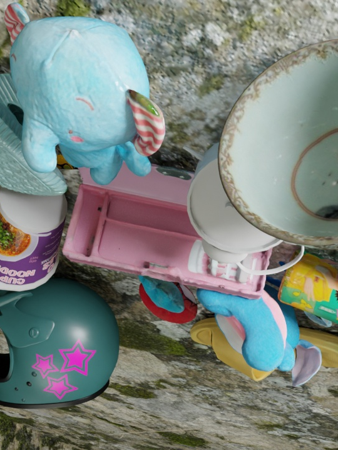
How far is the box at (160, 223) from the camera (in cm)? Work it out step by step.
Edge pixels: (65, 235), (265, 277)
Real size parallel to the image plane ≈ 22.0 cm
Apparent size = √((265 − 65)² + (277 − 235)²) = 204 px
Focal length ≈ 570 px
Depth = focal length × real size ÷ apparent size = 570 × 22.0 ÷ 204 = 61.5 cm
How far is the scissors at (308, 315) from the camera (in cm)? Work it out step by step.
Edge pixels: (268, 276), (328, 327)
Real size parallel to the image plane ≈ 10.3 cm
Apparent size = √((328 − 268)² + (327 − 276)²) = 79 px
Depth = focal length × real size ÷ apparent size = 570 × 10.3 ÷ 79 = 74.3 cm
